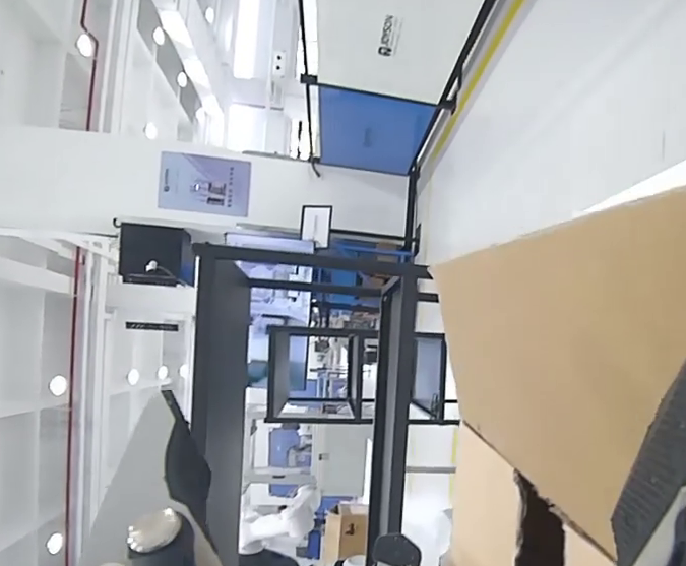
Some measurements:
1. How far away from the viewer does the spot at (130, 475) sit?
Somewhere near 9.6 centimetres.
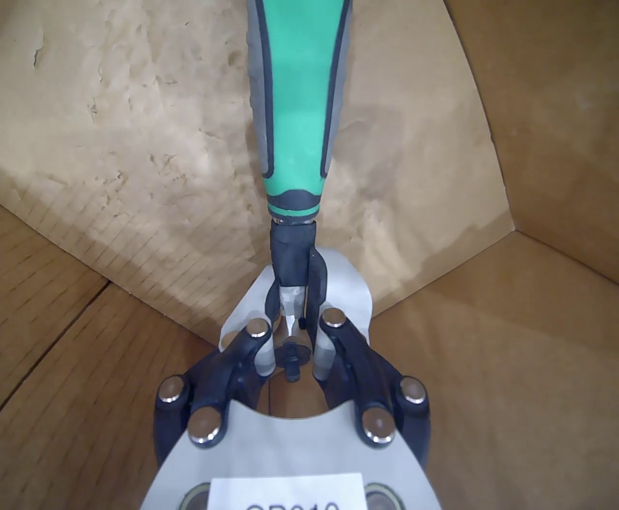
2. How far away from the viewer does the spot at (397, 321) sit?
Somewhere near 17.3 centimetres.
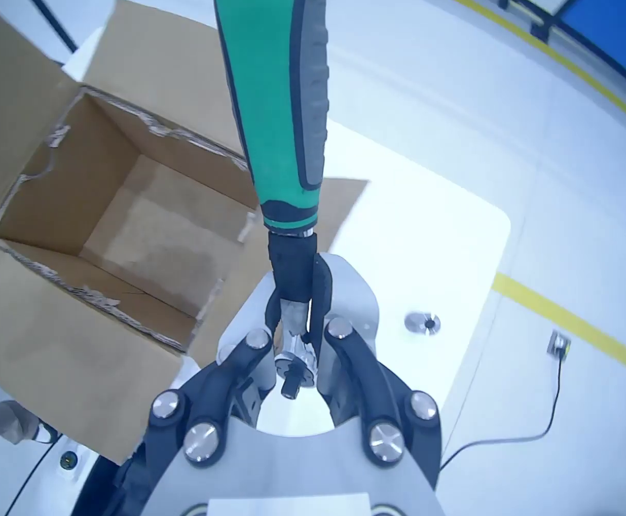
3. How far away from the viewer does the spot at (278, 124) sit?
Somewhere near 6.8 centimetres.
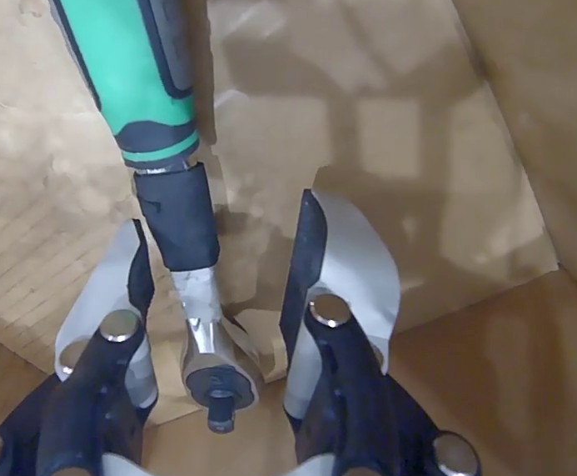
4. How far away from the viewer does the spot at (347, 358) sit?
Somewhere near 8.1 centimetres.
